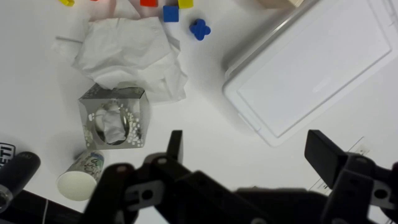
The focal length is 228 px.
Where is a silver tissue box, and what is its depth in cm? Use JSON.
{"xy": [135, 127], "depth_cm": 45.6}
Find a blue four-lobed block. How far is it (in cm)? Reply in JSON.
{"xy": [200, 30], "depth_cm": 48.2}
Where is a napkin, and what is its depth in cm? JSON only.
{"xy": [124, 53], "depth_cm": 45.9}
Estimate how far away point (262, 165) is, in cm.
70.6
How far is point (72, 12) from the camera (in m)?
0.483
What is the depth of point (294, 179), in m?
0.749
